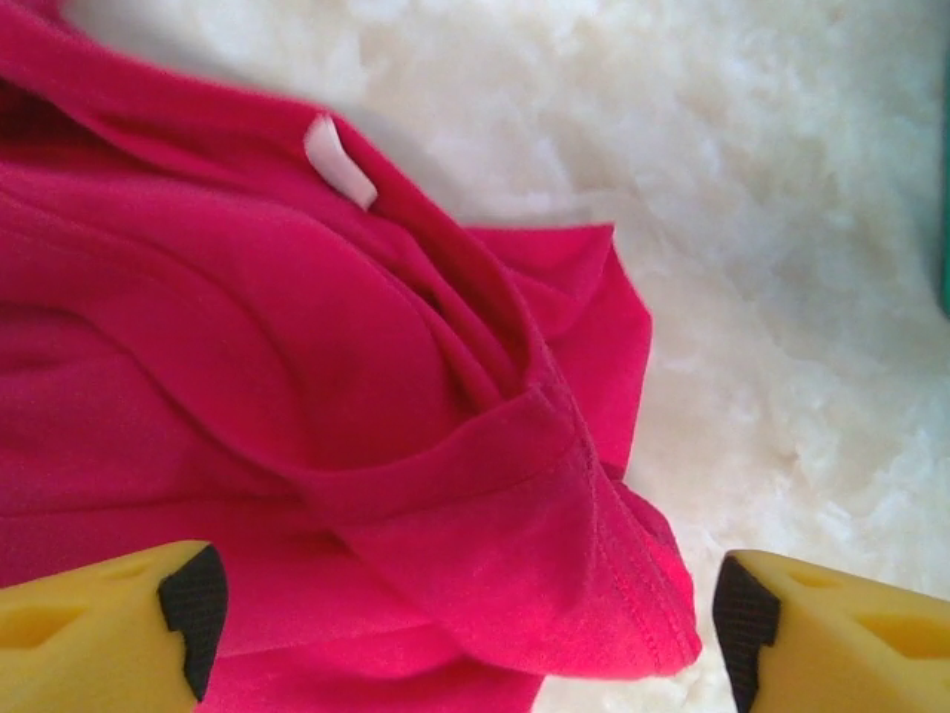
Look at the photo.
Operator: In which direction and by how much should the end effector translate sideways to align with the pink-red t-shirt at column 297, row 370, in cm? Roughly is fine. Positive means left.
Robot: 4
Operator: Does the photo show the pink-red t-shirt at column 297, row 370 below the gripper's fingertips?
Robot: no
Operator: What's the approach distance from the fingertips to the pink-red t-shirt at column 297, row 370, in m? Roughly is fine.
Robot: 0.05
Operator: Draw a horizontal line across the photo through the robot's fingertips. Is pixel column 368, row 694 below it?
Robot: yes
